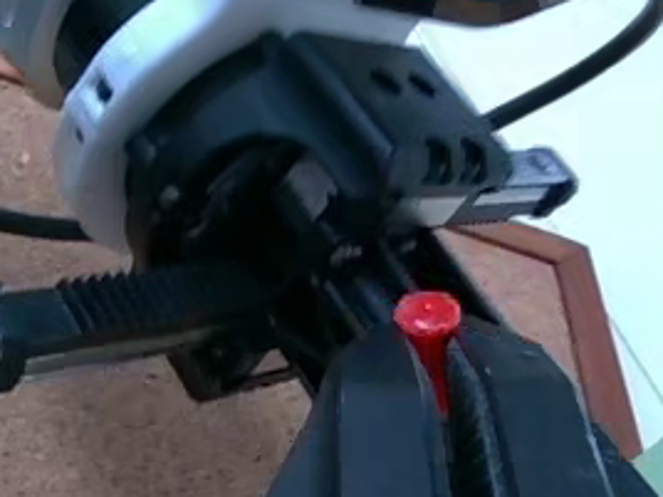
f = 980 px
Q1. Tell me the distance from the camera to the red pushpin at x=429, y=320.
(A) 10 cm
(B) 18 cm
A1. (A) 10 cm

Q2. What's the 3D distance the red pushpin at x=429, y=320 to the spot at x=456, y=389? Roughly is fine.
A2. 1 cm

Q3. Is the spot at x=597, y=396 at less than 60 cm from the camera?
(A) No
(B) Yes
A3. (B) Yes

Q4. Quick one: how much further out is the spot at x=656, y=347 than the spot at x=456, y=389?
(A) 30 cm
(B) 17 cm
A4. (A) 30 cm

